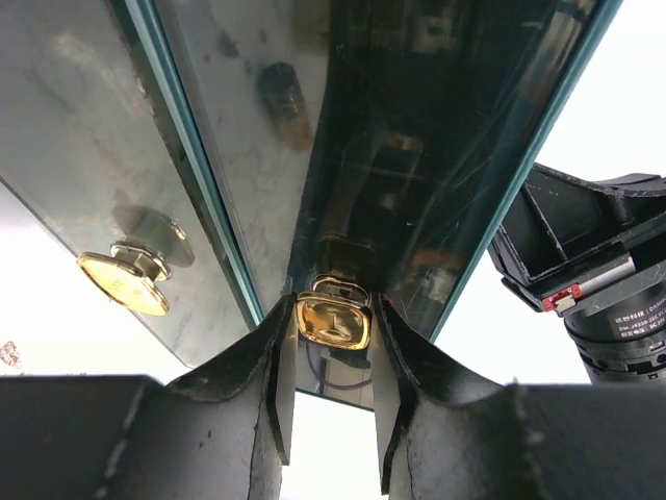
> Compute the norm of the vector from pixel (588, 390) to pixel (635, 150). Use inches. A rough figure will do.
24 in.
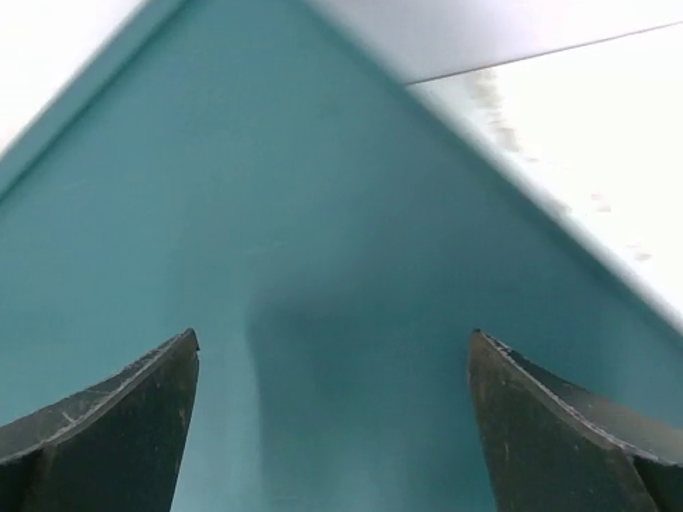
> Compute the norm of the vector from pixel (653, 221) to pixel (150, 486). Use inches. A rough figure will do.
11 in.
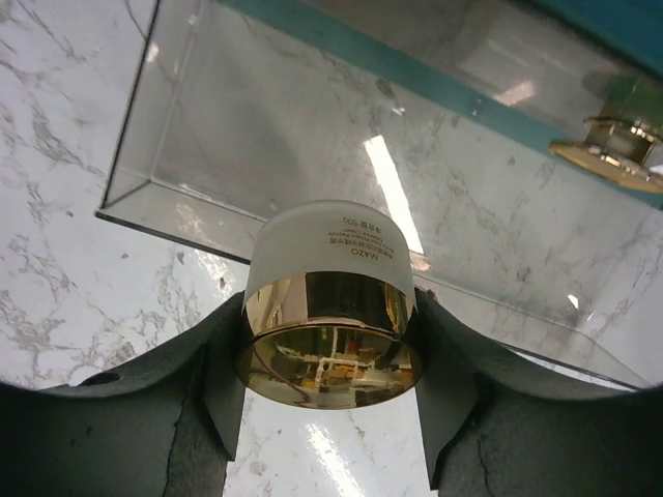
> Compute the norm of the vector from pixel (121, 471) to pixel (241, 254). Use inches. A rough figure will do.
8 in.
